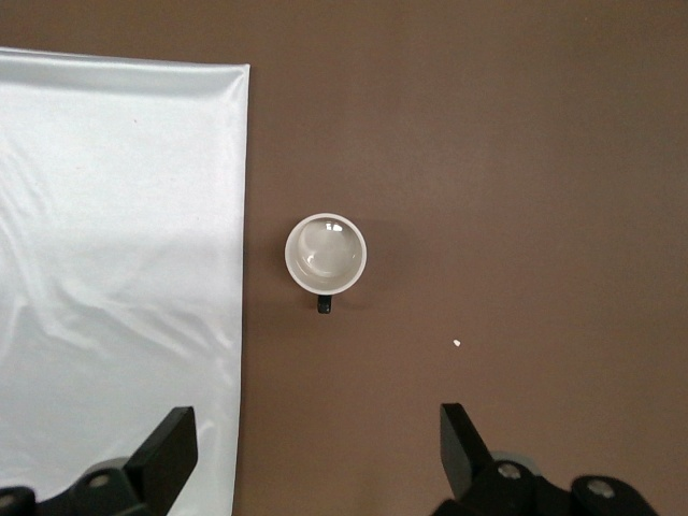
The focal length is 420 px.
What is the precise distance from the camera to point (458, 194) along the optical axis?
21.93 inches

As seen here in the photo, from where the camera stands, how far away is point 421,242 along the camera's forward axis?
566 mm

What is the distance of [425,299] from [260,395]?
0.271 metres

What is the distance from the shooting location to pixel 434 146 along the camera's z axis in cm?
54.9

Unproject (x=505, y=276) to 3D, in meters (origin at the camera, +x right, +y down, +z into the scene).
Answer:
(0.219, 0.024, 0.571)

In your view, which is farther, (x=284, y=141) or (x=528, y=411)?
(x=528, y=411)

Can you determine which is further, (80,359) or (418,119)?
(80,359)

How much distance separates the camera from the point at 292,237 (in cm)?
51.0

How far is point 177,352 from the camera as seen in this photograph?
58.5 centimetres

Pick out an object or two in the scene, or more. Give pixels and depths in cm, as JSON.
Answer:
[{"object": "small white crumb", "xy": [456, 344], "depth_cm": 58.3}]

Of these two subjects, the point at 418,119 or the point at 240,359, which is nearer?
the point at 418,119

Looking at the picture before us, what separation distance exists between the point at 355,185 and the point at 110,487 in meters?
0.487

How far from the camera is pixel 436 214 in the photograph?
1.840 feet

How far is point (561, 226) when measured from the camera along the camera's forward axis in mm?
561

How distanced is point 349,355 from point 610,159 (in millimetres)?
440

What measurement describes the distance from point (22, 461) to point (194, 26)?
2.173 ft

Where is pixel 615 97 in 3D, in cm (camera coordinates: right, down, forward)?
(35.2, -21.3, 54.0)

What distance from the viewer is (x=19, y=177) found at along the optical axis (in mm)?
554
